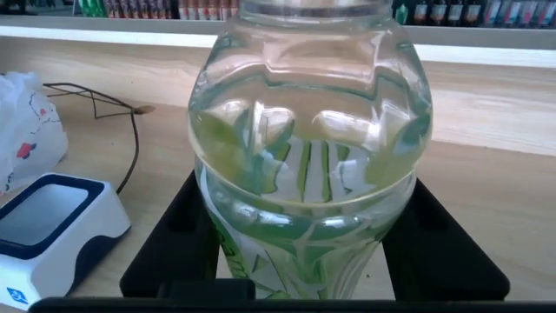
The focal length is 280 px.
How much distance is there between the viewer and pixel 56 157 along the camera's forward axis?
0.449 metres

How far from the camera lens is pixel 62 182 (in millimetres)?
291

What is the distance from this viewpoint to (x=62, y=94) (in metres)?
0.705

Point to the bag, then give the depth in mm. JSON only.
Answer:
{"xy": [26, 122], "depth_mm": 399}

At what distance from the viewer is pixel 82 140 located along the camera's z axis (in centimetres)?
50.8

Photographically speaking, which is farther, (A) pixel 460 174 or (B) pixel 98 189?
(A) pixel 460 174

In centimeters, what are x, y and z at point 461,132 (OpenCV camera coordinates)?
(27.6, -3.5, 42.6)

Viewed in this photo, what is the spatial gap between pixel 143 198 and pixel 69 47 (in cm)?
51.6

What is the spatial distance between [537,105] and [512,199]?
0.137 meters

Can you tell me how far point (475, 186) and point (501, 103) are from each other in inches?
4.99

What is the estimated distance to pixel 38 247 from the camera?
0.230 m

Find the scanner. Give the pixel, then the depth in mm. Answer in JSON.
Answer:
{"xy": [52, 226], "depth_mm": 246}

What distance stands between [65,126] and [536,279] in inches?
29.38

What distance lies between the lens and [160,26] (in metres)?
0.494

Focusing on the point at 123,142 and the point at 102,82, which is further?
the point at 102,82

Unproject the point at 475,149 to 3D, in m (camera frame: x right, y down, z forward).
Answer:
(0.296, -0.009, 0.424)

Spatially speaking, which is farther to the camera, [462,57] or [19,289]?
[462,57]

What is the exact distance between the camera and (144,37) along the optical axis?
18.74 inches

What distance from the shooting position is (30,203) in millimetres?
269
